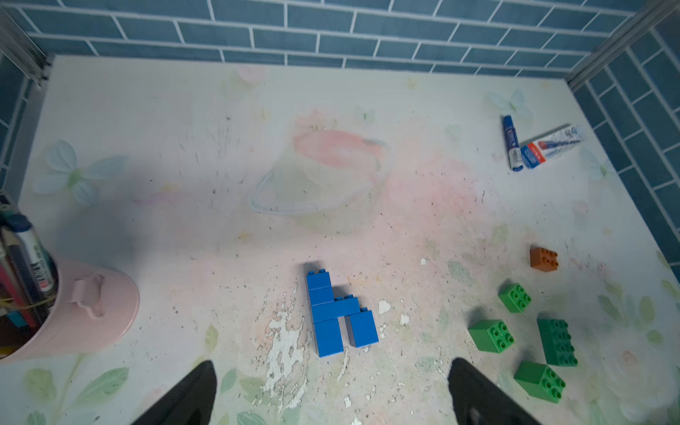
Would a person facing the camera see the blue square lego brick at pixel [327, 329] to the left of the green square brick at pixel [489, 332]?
No

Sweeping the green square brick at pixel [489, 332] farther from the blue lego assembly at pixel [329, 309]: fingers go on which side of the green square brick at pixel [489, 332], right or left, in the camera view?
Left

